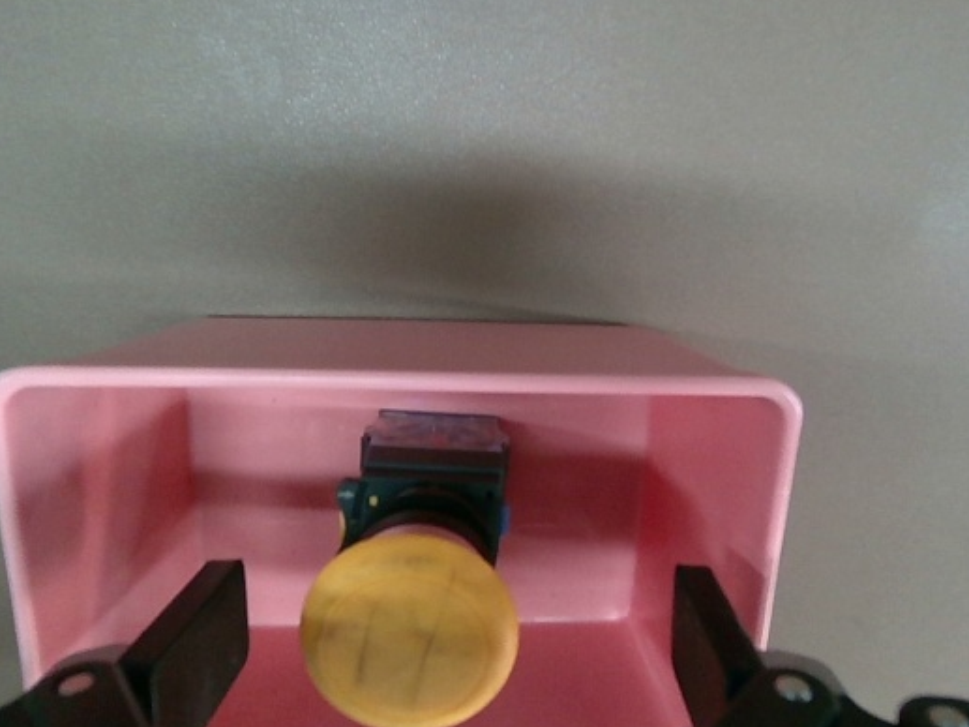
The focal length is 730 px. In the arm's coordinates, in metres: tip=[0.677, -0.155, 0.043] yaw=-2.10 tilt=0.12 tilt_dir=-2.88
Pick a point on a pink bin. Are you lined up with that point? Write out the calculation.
Pink bin: at (186, 446)
Spot straight below the gripper: (466, 583)
Error right in the picture: about -0.073 m
Error up in the picture: about 0.020 m
Picture right, in the arm's axes = (cos(yaw), sin(yaw)) = (cos(-2.10), sin(-2.10)) = (-0.505, -0.863)
Picture up, in the arm's axes = (-sin(yaw), cos(yaw)) = (0.863, -0.505)
Move = error right * picture right + error up * picture up = -0.073 * (-0.505, -0.863) + 0.020 * (0.863, -0.505) = (0.054, 0.053) m
New position = tip + move = (0.677, -0.155) + (0.054, 0.053) = (0.731, -0.102) m
Distance to move = sqrt(0.054^2 + 0.053^2) = 0.076 m
Lined up (within 0.02 m)? 0.076 >= 0.02, so no
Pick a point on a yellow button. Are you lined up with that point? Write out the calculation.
Yellow button: at (407, 617)
Spot straight below the gripper: (466, 583)
Error right in the picture: about -0.011 m
Error up in the picture: about 0.018 m (measured in the arm's xy plane; from this camera angle, the point appears below the landing spot)
Picture right, in the arm's axes = (cos(yaw), sin(yaw)) = (cos(-2.10), sin(-2.10)) = (-0.505, -0.863)
Picture up, in the arm's axes = (-sin(yaw), cos(yaw)) = (0.863, -0.505)
Move = error right * picture right + error up * picture up = -0.011 * (-0.505, -0.863) + 0.018 * (0.863, -0.505) = (0.021, 0.000) m
New position = tip + move = (0.677, -0.155) + (0.021, 0.000) = (0.698, -0.155) m
Distance to move = sqrt(0.021^2 + 0.000^2) = 0.021 m
Lined up (within 0.02 m)? 0.021 >= 0.02, so no
